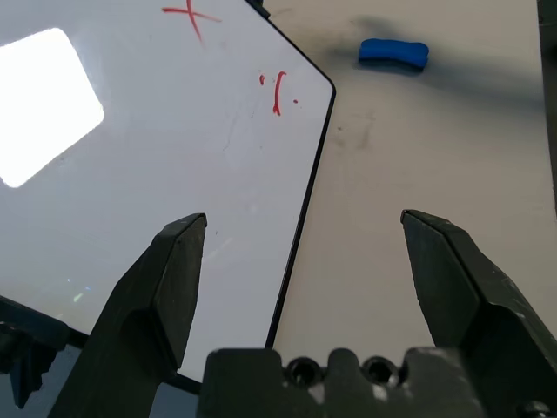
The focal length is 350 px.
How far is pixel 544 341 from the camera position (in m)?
0.065

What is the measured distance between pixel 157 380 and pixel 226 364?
32mm

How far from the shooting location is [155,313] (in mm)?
76

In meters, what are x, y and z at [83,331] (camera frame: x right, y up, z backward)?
(-0.072, -0.045, -0.127)

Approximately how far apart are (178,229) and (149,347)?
34 millimetres

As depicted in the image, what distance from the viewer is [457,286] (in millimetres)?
84

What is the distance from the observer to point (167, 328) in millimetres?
82

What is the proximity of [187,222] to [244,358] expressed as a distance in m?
0.056

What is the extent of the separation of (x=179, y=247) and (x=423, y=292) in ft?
0.236

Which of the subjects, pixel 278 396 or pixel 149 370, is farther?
pixel 149 370

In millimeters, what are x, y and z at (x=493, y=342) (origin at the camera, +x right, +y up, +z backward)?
(47, -29, -75)

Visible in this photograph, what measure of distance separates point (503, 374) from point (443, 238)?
0.112 feet

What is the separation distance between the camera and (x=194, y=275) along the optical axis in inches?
4.19

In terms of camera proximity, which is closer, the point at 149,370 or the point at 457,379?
the point at 457,379

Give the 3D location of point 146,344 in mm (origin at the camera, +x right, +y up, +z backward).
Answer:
(-30, -31, -79)

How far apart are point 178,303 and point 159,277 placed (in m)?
0.012

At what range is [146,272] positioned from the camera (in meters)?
0.084

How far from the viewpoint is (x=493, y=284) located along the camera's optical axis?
3.06 inches

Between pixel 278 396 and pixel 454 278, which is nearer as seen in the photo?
pixel 278 396

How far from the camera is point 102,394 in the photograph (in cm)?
6.2

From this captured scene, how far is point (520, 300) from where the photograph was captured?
0.240 ft
